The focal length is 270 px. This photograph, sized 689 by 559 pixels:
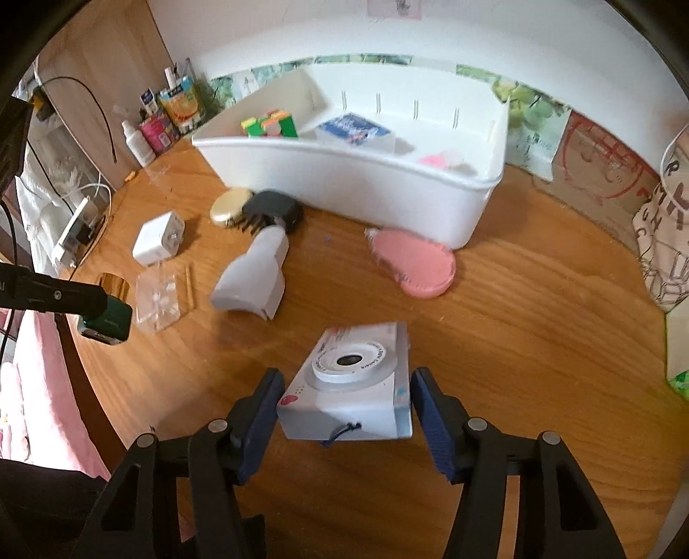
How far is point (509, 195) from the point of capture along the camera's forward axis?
238 millimetres

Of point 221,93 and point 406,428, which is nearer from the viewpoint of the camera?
point 406,428

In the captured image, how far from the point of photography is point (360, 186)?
0.622ft

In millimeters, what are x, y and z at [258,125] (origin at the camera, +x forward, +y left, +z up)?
(255, 110, 217)

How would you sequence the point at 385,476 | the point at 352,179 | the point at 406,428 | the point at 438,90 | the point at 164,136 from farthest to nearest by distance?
1. the point at 164,136
2. the point at 438,90
3. the point at 352,179
4. the point at 385,476
5. the point at 406,428

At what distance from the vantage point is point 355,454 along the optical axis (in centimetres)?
16.0

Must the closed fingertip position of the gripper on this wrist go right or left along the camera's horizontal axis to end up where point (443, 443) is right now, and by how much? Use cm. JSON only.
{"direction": "right", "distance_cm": 2.9}

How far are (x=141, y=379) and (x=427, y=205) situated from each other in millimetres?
303

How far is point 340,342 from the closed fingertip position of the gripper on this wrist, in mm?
25

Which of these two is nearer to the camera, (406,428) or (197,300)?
(406,428)

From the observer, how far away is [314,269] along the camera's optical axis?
22.4cm

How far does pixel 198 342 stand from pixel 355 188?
0.188 metres

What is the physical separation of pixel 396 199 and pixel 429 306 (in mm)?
85

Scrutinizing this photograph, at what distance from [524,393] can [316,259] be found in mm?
203

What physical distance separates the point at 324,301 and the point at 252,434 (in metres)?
0.143

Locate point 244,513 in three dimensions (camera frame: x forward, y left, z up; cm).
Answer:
(14.4, 7.9, -15.9)

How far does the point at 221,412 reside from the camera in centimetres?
18.1

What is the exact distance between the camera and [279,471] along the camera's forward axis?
15.8cm

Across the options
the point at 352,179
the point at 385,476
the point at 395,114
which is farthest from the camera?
the point at 395,114

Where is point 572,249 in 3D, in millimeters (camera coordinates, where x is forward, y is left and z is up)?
(201, -235, 57)

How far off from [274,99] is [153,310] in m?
0.327

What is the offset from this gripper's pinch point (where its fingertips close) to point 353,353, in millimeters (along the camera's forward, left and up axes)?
(3, -1, 12)

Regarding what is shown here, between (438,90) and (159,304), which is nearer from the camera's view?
(159,304)

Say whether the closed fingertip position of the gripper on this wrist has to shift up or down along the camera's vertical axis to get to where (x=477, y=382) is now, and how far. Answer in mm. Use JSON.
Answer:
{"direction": "down", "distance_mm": 19}

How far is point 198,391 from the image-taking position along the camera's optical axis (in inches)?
7.49

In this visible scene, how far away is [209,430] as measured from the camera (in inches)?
2.78

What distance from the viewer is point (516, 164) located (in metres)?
0.258
